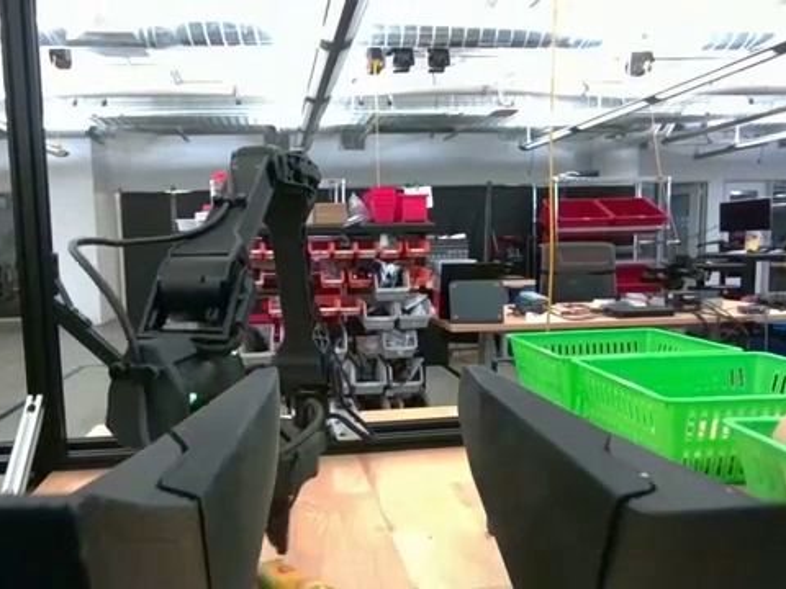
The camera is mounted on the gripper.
1. How far am I from the basket at <719, 382>, measured at the fingertips in inches? Roughly is fine.
17 in
